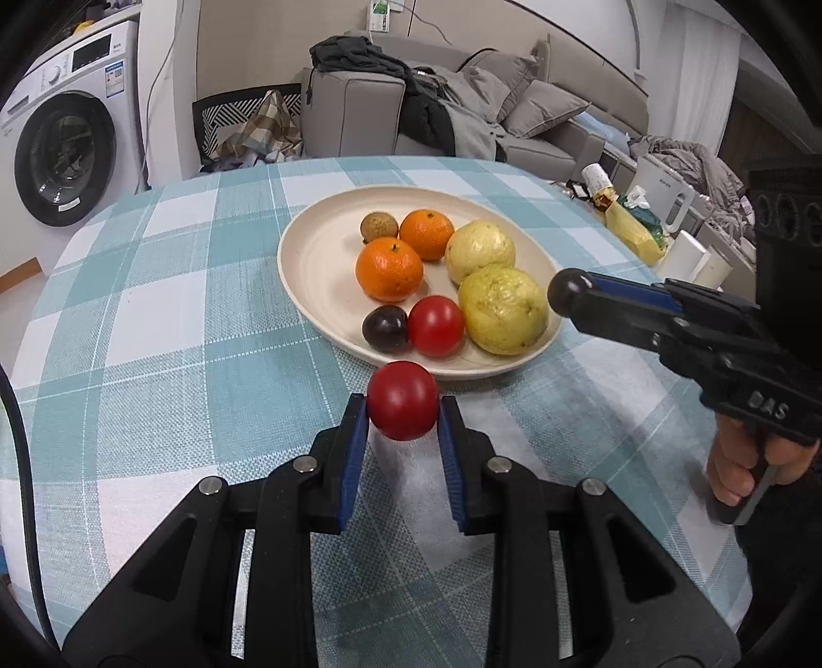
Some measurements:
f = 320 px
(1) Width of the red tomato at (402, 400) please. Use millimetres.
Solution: Probably around 28 mm.
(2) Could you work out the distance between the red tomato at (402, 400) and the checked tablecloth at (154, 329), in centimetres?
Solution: 16.3 cm or so.
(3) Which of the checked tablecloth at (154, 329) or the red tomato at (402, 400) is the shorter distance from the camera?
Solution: It's the red tomato.
